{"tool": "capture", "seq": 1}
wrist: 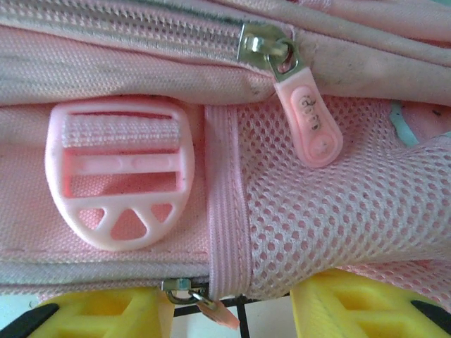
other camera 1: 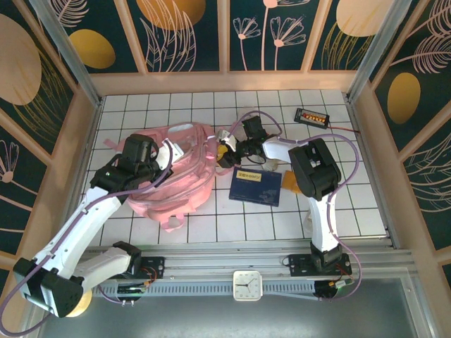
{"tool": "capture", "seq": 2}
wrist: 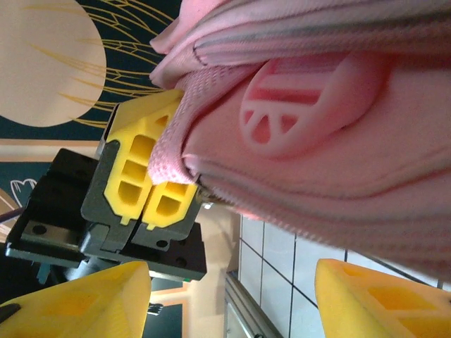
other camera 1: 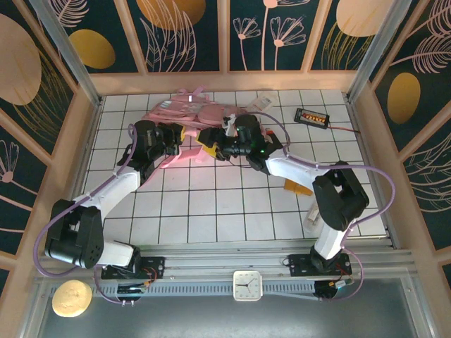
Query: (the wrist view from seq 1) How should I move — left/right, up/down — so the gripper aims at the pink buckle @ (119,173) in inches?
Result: left: 1.0; up: 1.7
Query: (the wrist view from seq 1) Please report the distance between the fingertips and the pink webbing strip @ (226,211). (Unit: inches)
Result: 1.3
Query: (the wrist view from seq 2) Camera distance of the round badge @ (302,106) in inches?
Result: 2.5
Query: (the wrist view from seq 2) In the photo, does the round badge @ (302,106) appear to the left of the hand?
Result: nope
